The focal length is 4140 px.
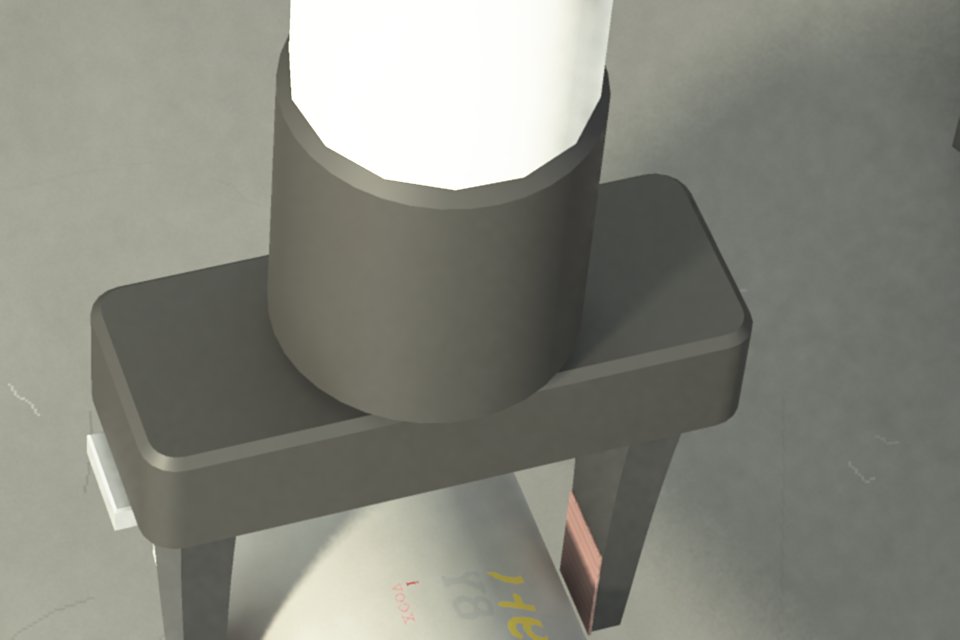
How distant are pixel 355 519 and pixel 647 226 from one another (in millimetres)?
90

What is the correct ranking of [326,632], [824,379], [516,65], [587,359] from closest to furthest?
[516,65]
[587,359]
[326,632]
[824,379]

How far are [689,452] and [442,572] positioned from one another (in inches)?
7.63

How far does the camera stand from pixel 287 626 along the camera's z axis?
0.795 meters

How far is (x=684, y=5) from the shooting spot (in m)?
1.023

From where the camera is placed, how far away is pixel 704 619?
3.164ft

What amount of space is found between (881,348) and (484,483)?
19.6 centimetres

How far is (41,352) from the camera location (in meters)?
0.990

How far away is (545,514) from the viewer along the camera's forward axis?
0.974 metres

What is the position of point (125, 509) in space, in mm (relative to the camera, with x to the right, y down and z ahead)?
(-63, 34, 741)

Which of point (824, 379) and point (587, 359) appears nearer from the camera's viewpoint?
point (587, 359)

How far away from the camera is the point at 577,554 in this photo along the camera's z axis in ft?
2.687

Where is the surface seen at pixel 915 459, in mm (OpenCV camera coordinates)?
(103, 33, 979)

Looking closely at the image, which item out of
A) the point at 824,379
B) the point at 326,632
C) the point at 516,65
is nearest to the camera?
the point at 516,65

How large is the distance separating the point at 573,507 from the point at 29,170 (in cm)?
24.3

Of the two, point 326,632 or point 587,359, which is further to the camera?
point 326,632

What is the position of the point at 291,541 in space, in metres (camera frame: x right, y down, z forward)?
(-0.037, 0.043, 0.803)

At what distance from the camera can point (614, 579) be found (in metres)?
0.812

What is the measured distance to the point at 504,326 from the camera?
70.6 centimetres

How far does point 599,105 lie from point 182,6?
34.5 centimetres

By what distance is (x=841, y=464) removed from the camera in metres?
0.978

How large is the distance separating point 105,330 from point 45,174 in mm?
278
